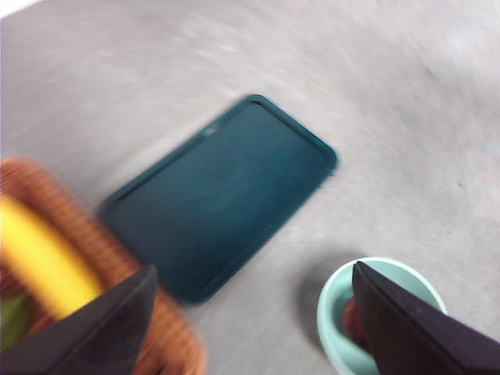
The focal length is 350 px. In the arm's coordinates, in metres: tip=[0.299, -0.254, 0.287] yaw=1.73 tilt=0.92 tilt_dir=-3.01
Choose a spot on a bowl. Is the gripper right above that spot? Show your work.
Bowl: pixel (348, 357)
Spot straight below the gripper: (247, 363)
Offset right in the picture: about 0.099 m
Offset up in the picture: about 0.005 m
Picture right, in the arm's axes = (cos(yaw), sin(yaw)) = (cos(1.73), sin(1.73)) = (-0.159, 0.987)
Picture up, in the arm's axes = (-sin(yaw), cos(yaw)) = (-0.987, -0.159)
Move = offset right * picture right + offset up * picture up = 0.099 * (-0.159, 0.987) + 0.005 * (-0.987, -0.159) = (-0.021, 0.097) m
Goal = tip + move = (0.299, -0.254) + (-0.021, 0.097) = (0.278, -0.157) m
Length of the move = sqrt((-0.021)^2 + 0.097^2) = 0.099 m
Lined up (within 0.02 m)? 0.099 >= 0.02, so no
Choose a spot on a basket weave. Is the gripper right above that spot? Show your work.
Basket weave: pixel (173, 351)
Spot straight below the gripper: (247, 363)
Offset right in the picture: about -0.064 m
Offset up in the picture: about 0.005 m
Picture right, in the arm's axes = (cos(yaw), sin(yaw)) = (cos(1.73), sin(1.73)) = (-0.159, 0.987)
Picture up, in the arm's axes = (-sin(yaw), cos(yaw)) = (-0.987, -0.159)
Move = offset right * picture right + offset up * picture up = -0.064 * (-0.159, 0.987) + 0.005 * (-0.987, -0.159) = (0.005, -0.064) m
Goal = tip + move = (0.299, -0.254) + (0.005, -0.064) = (0.304, -0.318) m
Length of the move = sqrt(0.005^2 + (-0.064)^2) = 0.064 m
Lined up (within 0.02 m)? 0.064 >= 0.02, so no
